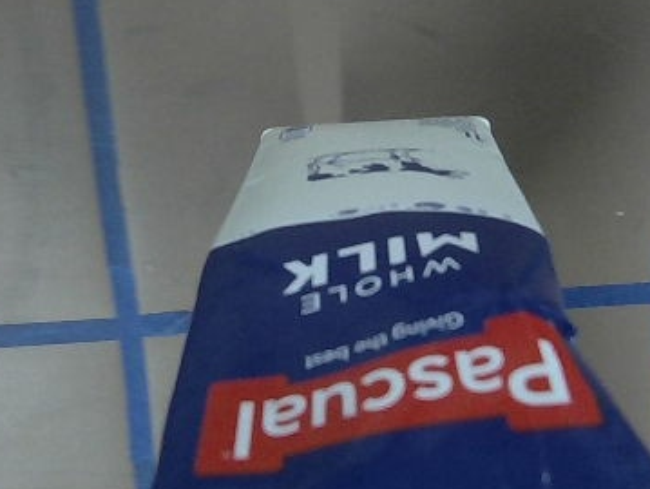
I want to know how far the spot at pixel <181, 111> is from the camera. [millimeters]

334 mm or so.

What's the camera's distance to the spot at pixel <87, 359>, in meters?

Maybe 0.357 m.

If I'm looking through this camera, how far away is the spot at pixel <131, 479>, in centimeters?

Roughly 37.2 cm from the viewpoint.

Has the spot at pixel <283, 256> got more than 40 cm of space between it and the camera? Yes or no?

no

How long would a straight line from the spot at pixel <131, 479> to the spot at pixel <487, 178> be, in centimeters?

Approximately 24.4 cm.

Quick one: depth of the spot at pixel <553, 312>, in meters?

Around 0.144 m.

